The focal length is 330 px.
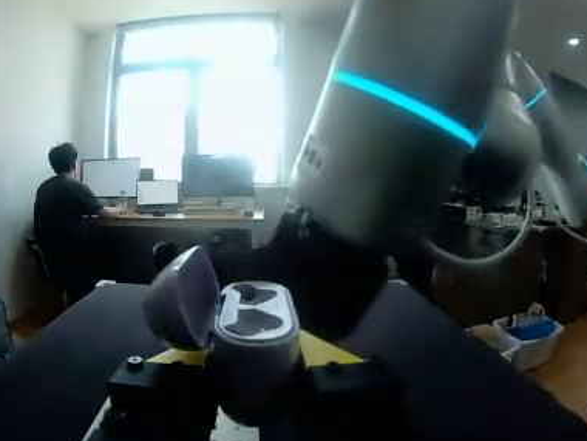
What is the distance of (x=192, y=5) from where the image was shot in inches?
93.16

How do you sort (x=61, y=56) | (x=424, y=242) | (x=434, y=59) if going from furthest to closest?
(x=61, y=56) > (x=424, y=242) > (x=434, y=59)

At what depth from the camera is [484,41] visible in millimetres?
120

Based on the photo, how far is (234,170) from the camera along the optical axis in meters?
2.52

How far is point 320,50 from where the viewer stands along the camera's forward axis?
8.976ft

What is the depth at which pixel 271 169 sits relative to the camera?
2875mm

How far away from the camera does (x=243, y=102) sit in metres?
2.78

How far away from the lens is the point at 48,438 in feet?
0.60

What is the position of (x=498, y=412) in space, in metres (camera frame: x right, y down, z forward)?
(0.224, 0.201, 0.250)

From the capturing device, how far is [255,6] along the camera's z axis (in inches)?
98.91

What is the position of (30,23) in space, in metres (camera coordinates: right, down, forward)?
(-1.996, -1.541, 1.546)

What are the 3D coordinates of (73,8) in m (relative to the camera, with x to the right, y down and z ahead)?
(-1.908, -1.911, 1.945)

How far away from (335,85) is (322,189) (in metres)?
0.06

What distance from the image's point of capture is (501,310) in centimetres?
144.0

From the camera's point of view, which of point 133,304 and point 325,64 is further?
point 325,64

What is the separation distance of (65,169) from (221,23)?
1.96m

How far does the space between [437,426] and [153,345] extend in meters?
0.37

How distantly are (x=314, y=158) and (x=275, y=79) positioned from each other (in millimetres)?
2865

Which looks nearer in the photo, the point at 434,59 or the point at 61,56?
the point at 434,59

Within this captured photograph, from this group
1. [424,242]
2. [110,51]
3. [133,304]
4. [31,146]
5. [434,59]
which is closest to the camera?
[434,59]

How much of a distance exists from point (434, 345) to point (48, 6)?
10.650 feet

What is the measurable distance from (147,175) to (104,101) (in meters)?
0.94
